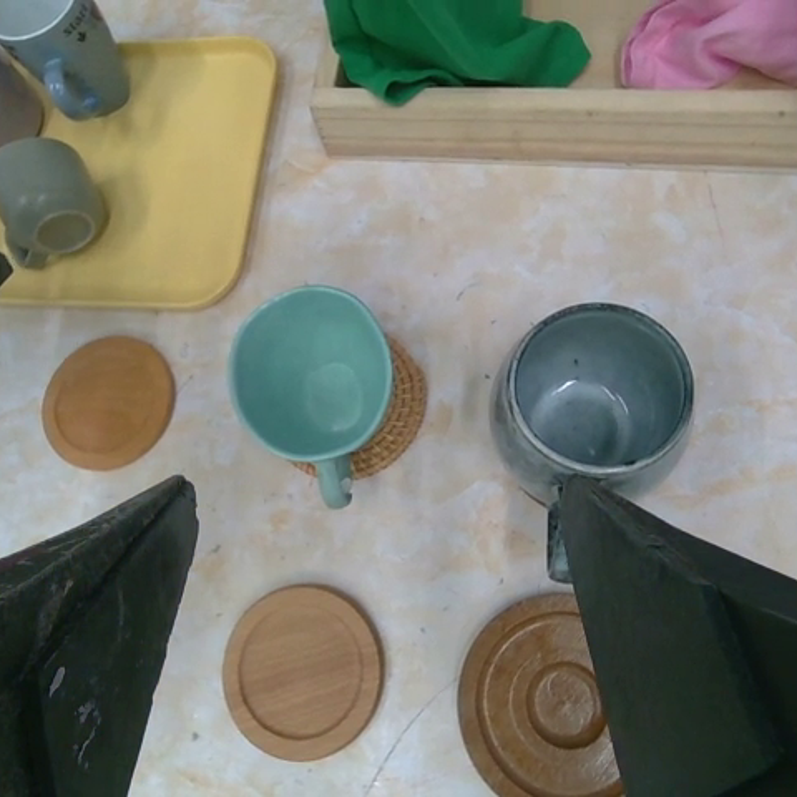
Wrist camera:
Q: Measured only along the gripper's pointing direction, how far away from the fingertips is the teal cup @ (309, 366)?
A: 18.6 centimeters
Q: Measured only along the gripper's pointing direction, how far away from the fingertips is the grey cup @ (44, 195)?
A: 29.1 centimeters
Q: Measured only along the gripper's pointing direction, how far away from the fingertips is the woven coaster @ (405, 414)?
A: 16.3 centimeters
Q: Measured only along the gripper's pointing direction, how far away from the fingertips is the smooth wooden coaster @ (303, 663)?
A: 3.9 centimeters
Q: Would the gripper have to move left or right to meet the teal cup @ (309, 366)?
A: Left
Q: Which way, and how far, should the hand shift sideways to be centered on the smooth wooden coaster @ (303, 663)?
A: Left by 4.7 centimeters
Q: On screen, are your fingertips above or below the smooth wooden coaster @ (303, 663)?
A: Above
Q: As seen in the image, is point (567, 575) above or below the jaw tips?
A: Below
